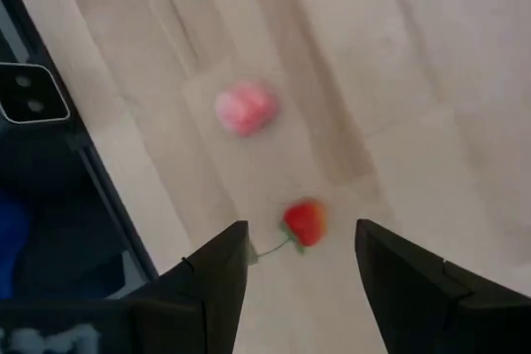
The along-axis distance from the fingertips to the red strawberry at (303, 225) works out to 7.4 cm.
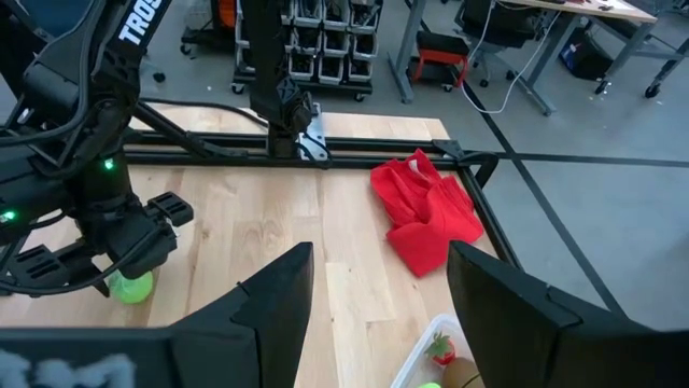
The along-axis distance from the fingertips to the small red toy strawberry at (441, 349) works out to 25.2 cm.
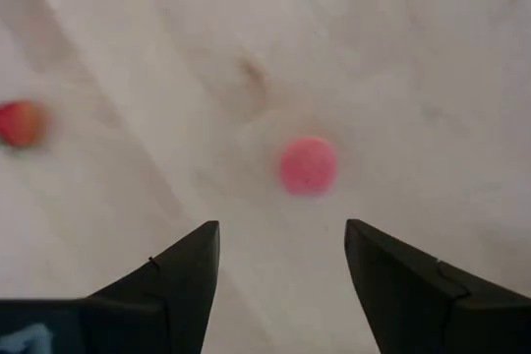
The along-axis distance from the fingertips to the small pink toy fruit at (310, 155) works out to 7.4 cm.
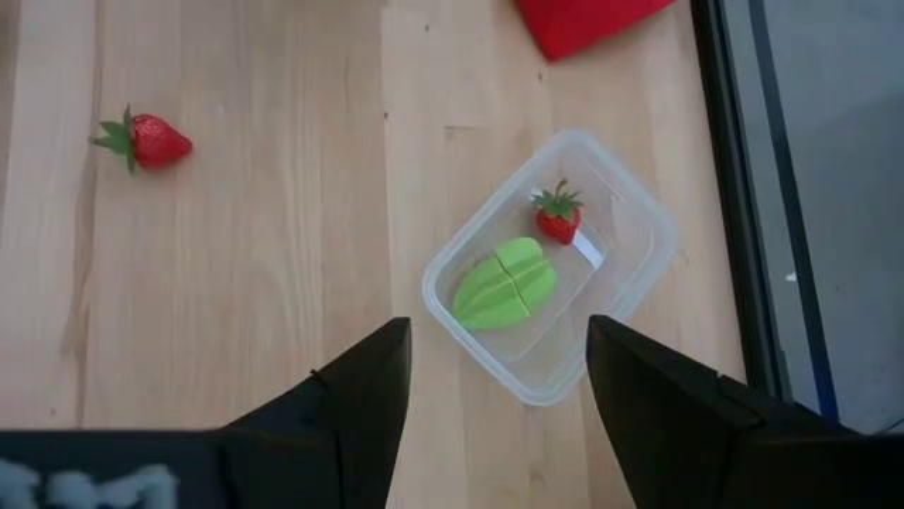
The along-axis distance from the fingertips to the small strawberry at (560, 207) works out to 23.7 cm.
